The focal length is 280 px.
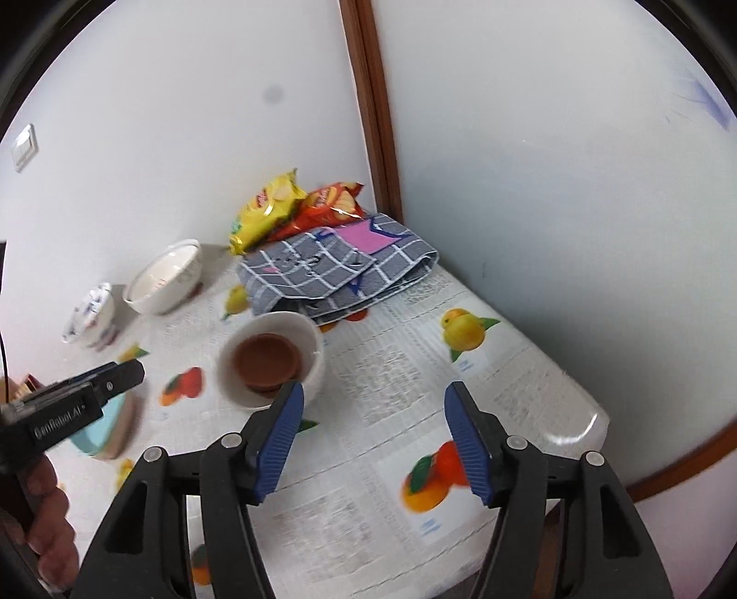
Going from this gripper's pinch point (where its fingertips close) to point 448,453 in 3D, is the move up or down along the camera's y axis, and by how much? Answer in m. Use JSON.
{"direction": "down", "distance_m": 0.092}

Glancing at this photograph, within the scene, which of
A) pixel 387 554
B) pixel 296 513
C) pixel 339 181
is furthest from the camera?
pixel 339 181

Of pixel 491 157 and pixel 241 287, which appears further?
pixel 241 287

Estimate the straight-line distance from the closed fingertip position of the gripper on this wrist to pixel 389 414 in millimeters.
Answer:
154

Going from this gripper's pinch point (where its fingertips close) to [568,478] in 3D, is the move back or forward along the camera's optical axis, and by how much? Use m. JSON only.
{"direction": "back", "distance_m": 0.071}

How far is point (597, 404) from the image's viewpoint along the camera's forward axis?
231 mm

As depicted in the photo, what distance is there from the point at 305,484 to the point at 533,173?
1.512 feet

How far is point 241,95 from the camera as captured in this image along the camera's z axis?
0.41m

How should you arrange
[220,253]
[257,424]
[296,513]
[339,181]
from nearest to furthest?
[257,424]
[296,513]
[220,253]
[339,181]

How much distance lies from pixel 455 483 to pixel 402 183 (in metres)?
0.62

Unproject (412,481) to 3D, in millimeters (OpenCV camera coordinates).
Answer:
(34, 149, 220)

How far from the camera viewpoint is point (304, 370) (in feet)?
0.92

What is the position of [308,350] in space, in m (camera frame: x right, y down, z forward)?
(-0.068, 0.038, 0.289)

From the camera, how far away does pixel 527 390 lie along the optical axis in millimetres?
261

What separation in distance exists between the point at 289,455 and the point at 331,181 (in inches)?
23.51

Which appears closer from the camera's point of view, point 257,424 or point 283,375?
point 257,424

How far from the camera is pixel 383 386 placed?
0.29m

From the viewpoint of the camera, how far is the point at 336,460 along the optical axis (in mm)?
241

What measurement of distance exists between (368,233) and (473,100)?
0.918 feet

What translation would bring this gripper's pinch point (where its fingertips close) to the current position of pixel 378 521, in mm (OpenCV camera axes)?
(2, 142, 67)

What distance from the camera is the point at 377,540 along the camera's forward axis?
18.5cm

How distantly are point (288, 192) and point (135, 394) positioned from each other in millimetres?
430

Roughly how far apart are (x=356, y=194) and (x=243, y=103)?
324 mm

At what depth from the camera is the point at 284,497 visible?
0.22 metres

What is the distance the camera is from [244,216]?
19.40 inches

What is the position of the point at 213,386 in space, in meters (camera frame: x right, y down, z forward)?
(-0.207, 0.093, 0.315)

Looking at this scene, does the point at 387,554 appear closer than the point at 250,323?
Yes
